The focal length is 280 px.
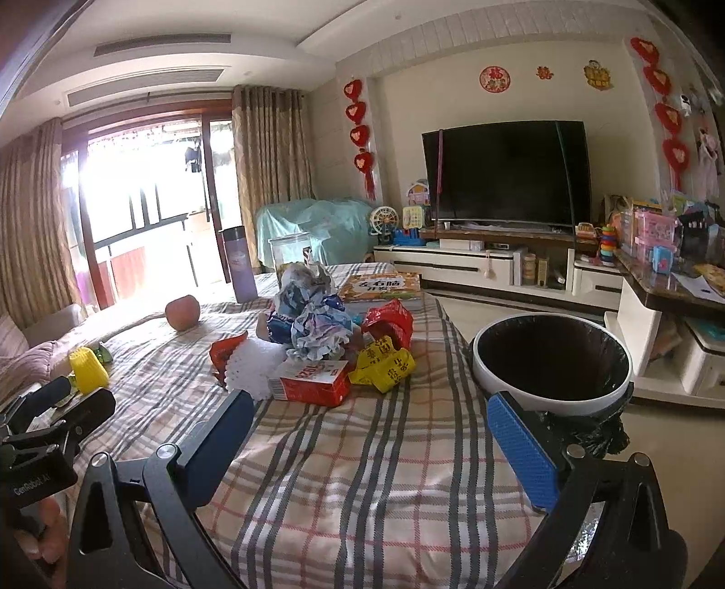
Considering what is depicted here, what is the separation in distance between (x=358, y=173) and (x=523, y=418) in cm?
267.8

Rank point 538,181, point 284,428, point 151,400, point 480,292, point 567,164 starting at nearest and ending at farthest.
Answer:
point 284,428
point 151,400
point 567,164
point 538,181
point 480,292

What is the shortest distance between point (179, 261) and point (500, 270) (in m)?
3.43

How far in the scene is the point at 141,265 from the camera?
255.9 cm

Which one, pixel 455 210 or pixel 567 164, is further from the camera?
pixel 455 210

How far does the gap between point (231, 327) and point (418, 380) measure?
404 mm

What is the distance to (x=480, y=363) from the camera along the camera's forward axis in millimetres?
257

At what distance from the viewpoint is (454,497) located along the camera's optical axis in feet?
0.48

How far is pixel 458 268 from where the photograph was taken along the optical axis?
1.80 m

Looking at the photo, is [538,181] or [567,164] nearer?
[567,164]

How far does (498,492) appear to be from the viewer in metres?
0.14

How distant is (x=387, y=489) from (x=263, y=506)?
9.4 centimetres

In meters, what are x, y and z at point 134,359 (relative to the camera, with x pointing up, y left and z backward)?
(-0.121, 0.460, -0.415)

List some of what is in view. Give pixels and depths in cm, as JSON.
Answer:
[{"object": "plaid-covered table", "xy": [363, 454], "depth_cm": 20.3}, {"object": "black liner", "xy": [552, 363], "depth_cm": 31.9}, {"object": "book", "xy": [381, 286], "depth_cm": 55.1}]

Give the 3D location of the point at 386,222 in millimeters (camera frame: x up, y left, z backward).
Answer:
(589, -191, -2230)

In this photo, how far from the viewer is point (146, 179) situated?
2.33 m

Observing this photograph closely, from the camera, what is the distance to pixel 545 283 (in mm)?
1477

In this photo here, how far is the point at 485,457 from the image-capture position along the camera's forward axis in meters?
0.17
